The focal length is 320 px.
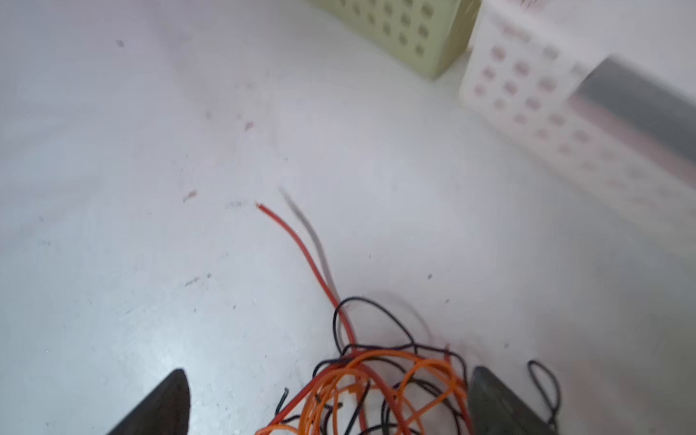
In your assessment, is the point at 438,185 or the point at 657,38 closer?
the point at 438,185

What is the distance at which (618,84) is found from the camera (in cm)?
13.7

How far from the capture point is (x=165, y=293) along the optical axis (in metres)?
0.20

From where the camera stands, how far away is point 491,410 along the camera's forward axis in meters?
0.09

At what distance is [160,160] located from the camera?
0.748 ft

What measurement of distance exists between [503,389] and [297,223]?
0.15 m

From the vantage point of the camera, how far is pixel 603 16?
0.25 metres

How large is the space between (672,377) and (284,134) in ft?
0.83

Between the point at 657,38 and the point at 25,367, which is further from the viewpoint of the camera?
the point at 657,38

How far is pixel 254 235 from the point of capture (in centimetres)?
20.9

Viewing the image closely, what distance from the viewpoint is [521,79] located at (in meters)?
0.17

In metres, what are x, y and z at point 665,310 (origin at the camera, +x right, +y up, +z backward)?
(0.170, -0.046, -0.190)

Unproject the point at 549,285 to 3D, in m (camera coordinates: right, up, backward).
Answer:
(0.114, -0.036, -0.196)

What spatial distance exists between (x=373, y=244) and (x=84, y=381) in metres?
0.19

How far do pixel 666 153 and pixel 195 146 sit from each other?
10.28 inches

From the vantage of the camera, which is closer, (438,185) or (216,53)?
(438,185)

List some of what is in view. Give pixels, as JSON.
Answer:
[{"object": "orange cord", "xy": [420, 363]}, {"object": "dark red cord", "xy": [289, 230]}]

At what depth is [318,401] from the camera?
162 mm
